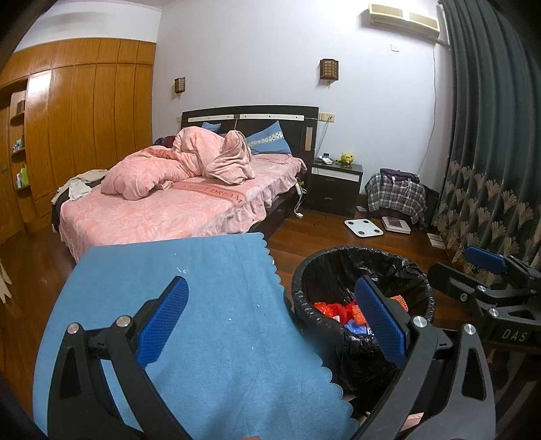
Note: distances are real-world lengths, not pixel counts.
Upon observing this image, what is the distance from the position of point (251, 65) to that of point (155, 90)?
1.942 metres

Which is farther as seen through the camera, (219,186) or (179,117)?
(179,117)

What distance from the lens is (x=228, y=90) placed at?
2245 millimetres

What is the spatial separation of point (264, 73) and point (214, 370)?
8.661 ft

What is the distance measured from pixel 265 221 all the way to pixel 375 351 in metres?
1.148

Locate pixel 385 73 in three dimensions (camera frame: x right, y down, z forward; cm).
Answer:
(119.3, -156.5, 151.3)

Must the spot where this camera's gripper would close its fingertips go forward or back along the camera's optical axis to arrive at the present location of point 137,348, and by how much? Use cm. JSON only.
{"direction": "back", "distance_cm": 8.2}

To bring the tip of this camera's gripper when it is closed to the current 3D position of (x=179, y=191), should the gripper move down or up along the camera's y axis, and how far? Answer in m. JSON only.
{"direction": "up", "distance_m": 0.215}

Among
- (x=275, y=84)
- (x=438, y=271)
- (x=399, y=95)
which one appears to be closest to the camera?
(x=438, y=271)

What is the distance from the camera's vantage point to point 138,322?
0.191 ft

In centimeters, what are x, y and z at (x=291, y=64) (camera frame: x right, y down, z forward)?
(22.1, -177.4, 184.2)

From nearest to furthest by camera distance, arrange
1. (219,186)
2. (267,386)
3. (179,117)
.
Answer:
(267,386) < (219,186) < (179,117)

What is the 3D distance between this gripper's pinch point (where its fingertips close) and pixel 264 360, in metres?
0.237

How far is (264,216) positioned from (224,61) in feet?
7.551

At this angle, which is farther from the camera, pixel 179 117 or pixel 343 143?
pixel 179 117

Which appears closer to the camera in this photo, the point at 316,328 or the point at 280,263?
the point at 316,328

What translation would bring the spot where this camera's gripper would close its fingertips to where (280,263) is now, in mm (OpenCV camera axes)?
(53, 227, 1188)

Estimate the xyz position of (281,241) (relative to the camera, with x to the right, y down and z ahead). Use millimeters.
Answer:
(71, 142, 1542)

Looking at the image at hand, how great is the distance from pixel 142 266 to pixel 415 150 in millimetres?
2393

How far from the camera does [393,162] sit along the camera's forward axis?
186.7 cm

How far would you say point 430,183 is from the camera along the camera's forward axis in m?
1.753

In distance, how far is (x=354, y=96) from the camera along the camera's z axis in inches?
69.48

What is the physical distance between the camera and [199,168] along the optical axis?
131.8 centimetres

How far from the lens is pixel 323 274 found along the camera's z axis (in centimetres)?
51.6

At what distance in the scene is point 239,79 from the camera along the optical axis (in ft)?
6.988

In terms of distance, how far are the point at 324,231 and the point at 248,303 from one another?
54.83 inches

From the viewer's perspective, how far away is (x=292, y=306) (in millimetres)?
409
